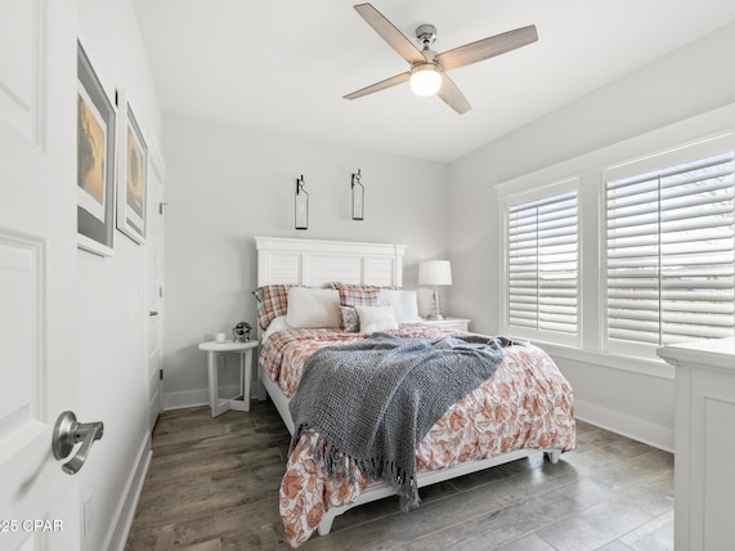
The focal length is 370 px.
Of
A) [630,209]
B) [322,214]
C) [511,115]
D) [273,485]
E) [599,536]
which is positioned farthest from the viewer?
[322,214]

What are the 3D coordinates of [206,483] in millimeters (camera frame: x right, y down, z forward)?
(-918, 1189, 2153)

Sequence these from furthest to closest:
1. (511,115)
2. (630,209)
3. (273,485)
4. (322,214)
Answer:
(322,214)
(511,115)
(630,209)
(273,485)

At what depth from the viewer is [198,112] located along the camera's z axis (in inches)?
139

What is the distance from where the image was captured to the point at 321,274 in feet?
13.0

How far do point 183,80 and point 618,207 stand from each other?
11.7 feet

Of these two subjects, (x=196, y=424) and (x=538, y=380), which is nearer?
(x=538, y=380)

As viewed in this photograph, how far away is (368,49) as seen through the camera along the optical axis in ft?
8.27

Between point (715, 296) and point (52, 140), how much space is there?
316cm

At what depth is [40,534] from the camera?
539 mm

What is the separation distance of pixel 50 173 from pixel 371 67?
261 cm

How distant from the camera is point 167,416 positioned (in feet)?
10.7

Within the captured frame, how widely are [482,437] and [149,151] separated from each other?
9.41 ft

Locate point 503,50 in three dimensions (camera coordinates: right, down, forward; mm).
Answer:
(770, -1266, 2050)

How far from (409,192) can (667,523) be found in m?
3.79

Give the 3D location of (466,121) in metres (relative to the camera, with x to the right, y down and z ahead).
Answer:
(0.98, -1.52, 3.62)

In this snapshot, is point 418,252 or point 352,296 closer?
point 352,296

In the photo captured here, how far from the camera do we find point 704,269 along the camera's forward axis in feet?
7.52

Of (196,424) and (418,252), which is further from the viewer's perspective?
(418,252)

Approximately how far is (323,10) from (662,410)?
3409 millimetres

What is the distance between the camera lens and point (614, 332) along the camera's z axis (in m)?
2.83

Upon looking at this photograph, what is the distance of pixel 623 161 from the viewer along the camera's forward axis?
2.76 m

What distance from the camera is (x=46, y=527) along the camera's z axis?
56 cm
